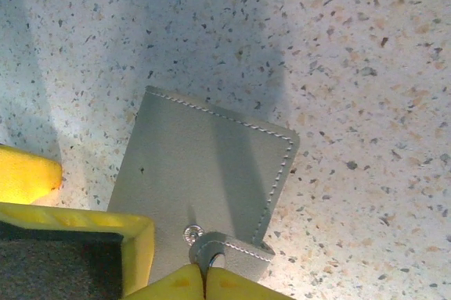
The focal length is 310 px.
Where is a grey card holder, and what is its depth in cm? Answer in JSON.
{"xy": [206, 166], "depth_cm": 12.6}
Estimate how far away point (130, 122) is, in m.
0.162
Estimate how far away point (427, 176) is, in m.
0.111
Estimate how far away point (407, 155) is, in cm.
11.4
